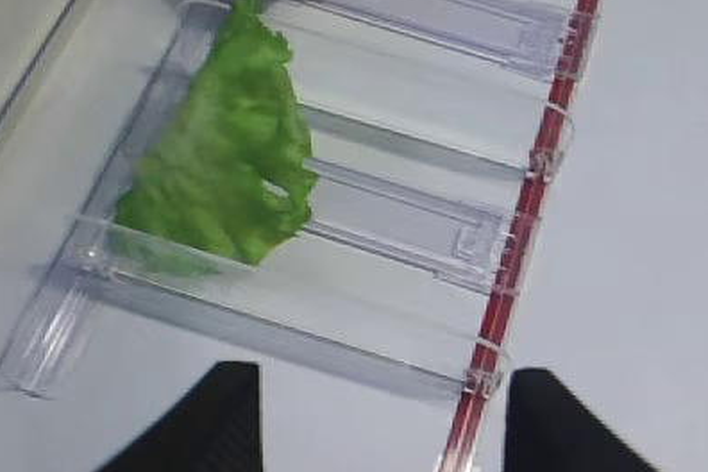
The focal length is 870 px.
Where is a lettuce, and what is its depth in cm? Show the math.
Position in the image: (224, 185)
Endpoints: (181, 107), (313, 187)
Apparent size = sqrt((313 - 181)^2 + (187 - 107)^2) = 154 px
Actual size: about 6.1 cm
Distance = focal length * actual size / apparent size = 870 * 6.1 / 154 = 34.5 cm
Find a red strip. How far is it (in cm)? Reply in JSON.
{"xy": [499, 311], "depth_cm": 37.1}
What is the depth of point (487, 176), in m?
0.40
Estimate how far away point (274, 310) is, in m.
0.36
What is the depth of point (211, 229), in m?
0.34
